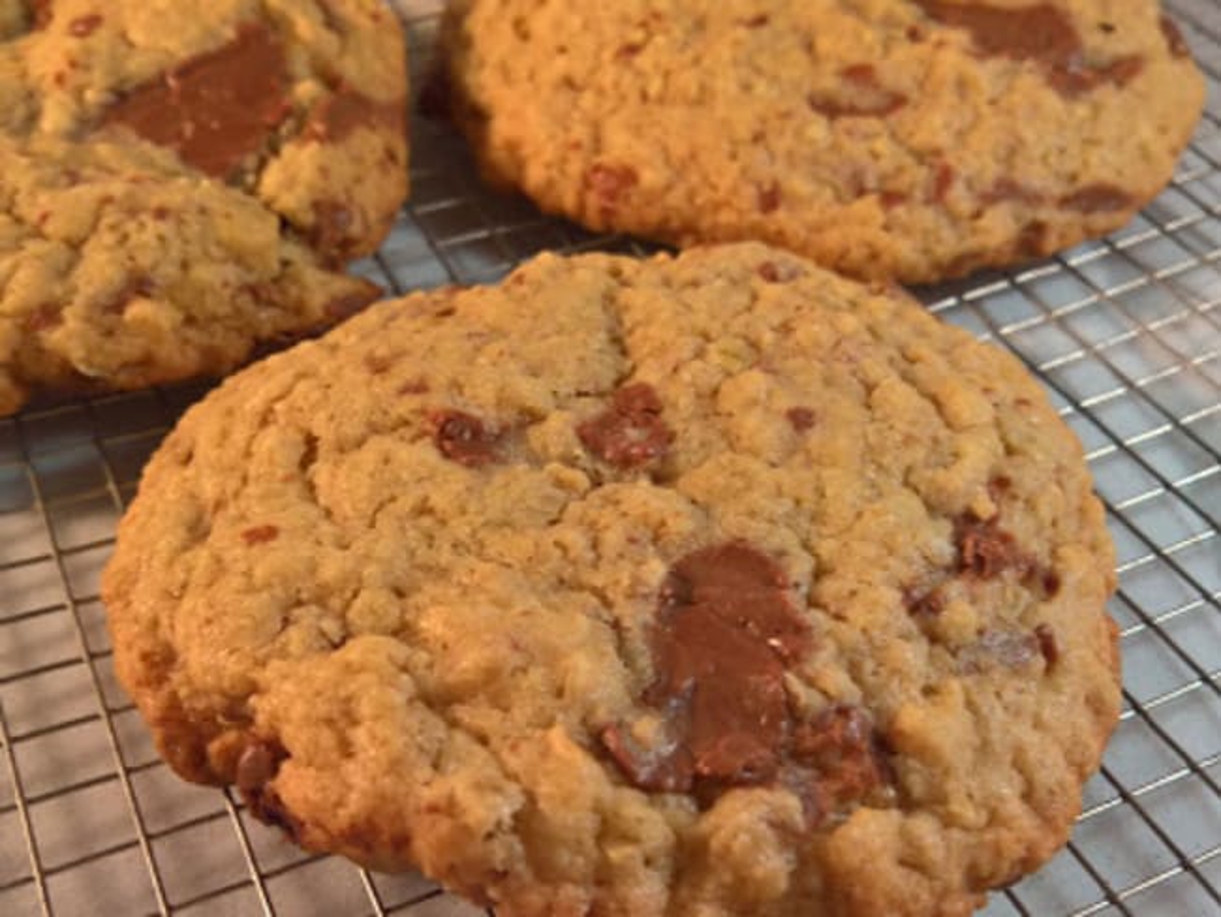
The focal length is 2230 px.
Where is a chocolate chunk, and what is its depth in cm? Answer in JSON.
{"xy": [718, 673], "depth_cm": 18.6}
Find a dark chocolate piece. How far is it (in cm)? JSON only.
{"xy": [213, 104], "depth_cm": 24.0}
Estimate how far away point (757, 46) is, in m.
0.26
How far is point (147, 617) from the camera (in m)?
0.20
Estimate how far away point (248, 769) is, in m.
0.18
